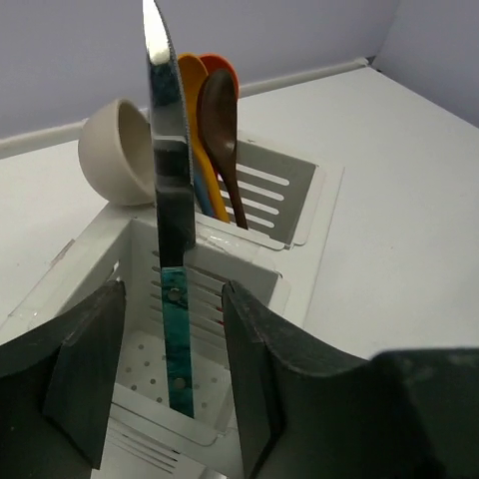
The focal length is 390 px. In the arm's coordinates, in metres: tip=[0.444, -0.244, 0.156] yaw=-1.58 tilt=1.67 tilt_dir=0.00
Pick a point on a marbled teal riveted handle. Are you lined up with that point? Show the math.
Marbled teal riveted handle: pixel (173, 276)
Going straight down, the gripper lands at: (172, 295)
Error right in the picture ≈ 0.000 m
Error up in the picture ≈ 0.005 m
Picture right, in the arm's axes = (cos(yaw), sin(yaw)) = (cos(-1.58), sin(-1.58)) = (-0.009, -1.000)
Picture up, in the arm's axes = (-sin(yaw), cos(yaw)) = (1.000, -0.009)
Move = error right · picture right + error up · picture up = 0.000 · (-0.009, -1.000) + 0.005 · (1.000, -0.009) = (0.005, 0.000) m
New position = tip + move = (0.444, -0.244) + (0.005, 0.000) = (0.449, -0.244) m
Distance to move = √(0.005² + 0.000²) = 0.005 m
Lined up (within 0.02 m)? 0.005 < 0.02, so yes
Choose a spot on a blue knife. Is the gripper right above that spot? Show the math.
Blue knife: pixel (169, 120)
Going straight down, the gripper lands at: (172, 295)
Error right in the picture ≈ -0.005 m
Error up in the picture ≈ 0.032 m
Picture right, in the arm's axes = (cos(yaw), sin(yaw)) = (cos(-1.58), sin(-1.58)) = (-0.009, -1.000)
Picture up, in the arm's axes = (-sin(yaw), cos(yaw)) = (1.000, -0.009)
Move = error right · picture right + error up · picture up = -0.005 · (-0.009, -1.000) + 0.032 · (1.000, -0.009) = (0.032, 0.005) m
New position = tip + move = (0.444, -0.244) + (0.032, 0.005) = (0.476, -0.239) m
Distance to move = √(0.032² + 0.005²) = 0.032 m
Lined up (within 0.02 m)? 0.032 ≥ 0.02, so no
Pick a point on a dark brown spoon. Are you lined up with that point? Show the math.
Dark brown spoon: pixel (218, 97)
Going straight down, the gripper lands at: (172, 295)
Error right in the picture ≈ 0.020 m
Error up in the picture ≈ 0.114 m
Picture right, in the arm's axes = (cos(yaw), sin(yaw)) = (cos(-1.58), sin(-1.58)) = (-0.009, -1.000)
Picture up, in the arm's axes = (-sin(yaw), cos(yaw)) = (1.000, -0.009)
Move = error right · picture right + error up · picture up = 0.020 · (-0.009, -1.000) + 0.114 · (1.000, -0.009) = (0.114, -0.021) m
New position = tip + move = (0.444, -0.244) + (0.114, -0.021) = (0.558, -0.265) m
Distance to move = √(0.114² + (-0.021)²) = 0.116 m
Lined up (within 0.02 m)? 0.116 ≥ 0.02, so no
